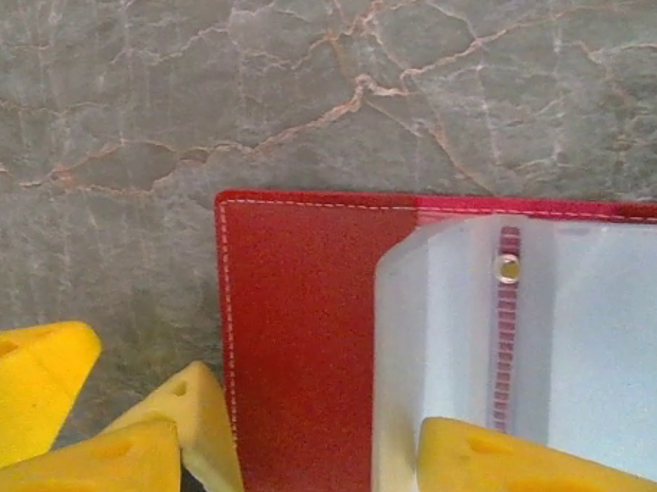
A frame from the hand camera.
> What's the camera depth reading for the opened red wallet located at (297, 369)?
0.165 meters
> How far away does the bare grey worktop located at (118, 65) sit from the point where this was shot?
0.182 meters
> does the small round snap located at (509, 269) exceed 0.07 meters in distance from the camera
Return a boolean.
true
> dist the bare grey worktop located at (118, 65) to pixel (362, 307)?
0.114 meters
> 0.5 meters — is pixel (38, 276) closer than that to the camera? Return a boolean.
true
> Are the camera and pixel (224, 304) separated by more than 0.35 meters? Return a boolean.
false
